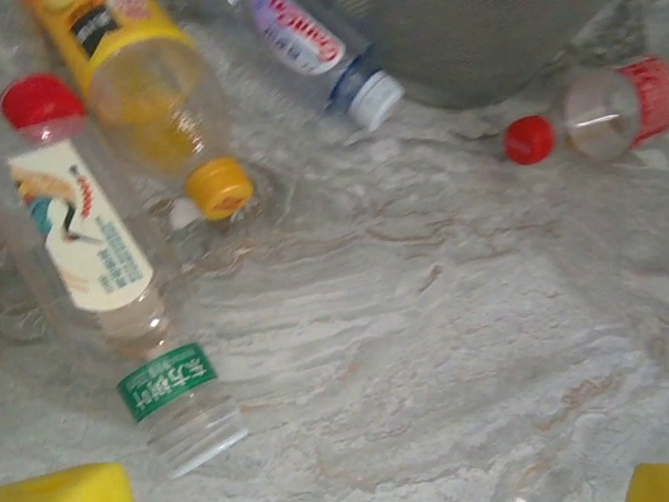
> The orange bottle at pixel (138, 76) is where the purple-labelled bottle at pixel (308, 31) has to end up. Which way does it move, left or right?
left
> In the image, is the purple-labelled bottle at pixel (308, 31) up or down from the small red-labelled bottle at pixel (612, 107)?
up
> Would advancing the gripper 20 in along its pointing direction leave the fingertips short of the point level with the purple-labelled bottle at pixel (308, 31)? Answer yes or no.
no
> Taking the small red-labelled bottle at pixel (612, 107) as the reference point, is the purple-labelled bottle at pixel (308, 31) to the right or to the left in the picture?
left
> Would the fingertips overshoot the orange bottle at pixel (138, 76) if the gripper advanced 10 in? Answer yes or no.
yes
